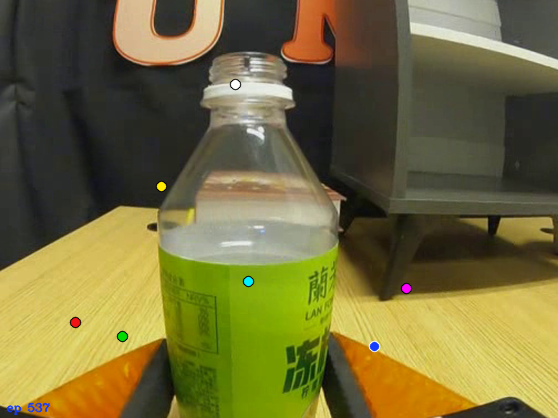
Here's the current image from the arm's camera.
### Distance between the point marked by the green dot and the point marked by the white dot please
~10.8 inches

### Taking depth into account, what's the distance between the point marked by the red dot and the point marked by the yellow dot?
About 22.2 inches, straight-line.

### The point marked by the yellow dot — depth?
Somewhere near 31.7 inches.

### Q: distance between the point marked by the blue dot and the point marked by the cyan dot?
About 9.8 inches apart.

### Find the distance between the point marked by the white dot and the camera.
It's 4.4 inches away.

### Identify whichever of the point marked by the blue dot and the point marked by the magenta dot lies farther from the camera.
The point marked by the magenta dot.

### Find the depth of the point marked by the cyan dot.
Somewhere near 3.8 inches.

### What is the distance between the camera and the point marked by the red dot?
11.1 inches from the camera.

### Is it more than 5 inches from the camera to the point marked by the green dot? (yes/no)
yes

